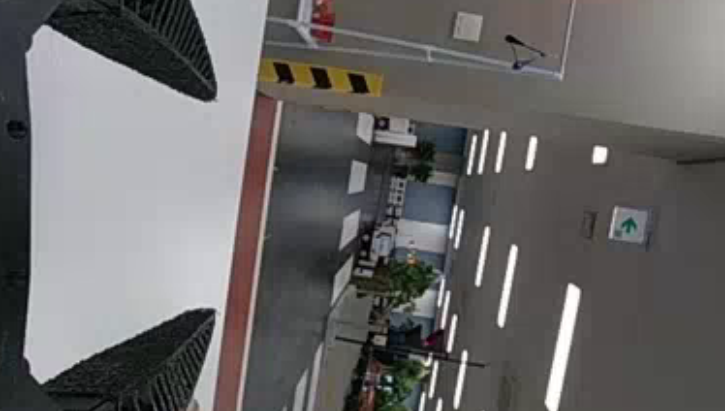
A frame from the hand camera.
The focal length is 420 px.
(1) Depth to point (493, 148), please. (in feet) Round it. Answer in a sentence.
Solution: Point (493, 148) appears at a camera distance of 29 ft.
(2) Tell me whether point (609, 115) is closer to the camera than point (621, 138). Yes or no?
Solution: Yes.
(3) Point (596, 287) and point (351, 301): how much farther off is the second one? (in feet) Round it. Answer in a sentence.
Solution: The offset in depth of point (351, 301) relative to point (596, 287) is 16 ft.
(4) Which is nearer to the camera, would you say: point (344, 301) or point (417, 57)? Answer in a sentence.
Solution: Comparing point (344, 301) with point (417, 57), the nearer to the camera is point (417, 57).
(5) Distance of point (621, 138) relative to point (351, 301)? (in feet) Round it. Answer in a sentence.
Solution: Point (351, 301) and point (621, 138) sit about 22 ft from each other.
